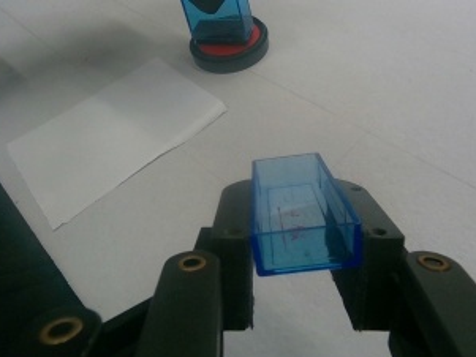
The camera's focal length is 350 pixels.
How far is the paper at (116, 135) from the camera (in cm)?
26.1
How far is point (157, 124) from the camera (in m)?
0.266
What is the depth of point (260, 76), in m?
0.280
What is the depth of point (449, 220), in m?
0.190
